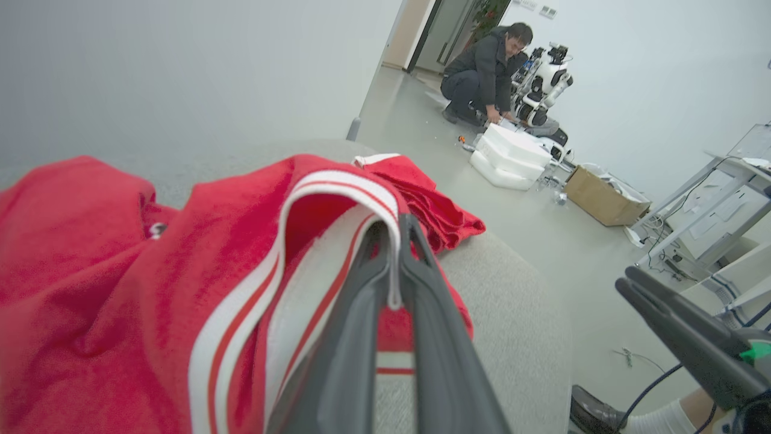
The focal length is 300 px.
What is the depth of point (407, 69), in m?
4.295
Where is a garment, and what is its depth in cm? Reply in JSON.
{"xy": [483, 59], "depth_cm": 244.1}
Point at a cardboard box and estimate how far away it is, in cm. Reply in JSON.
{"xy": [590, 191], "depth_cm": 219.1}
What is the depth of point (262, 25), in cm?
61.3
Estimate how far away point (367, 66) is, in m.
0.951
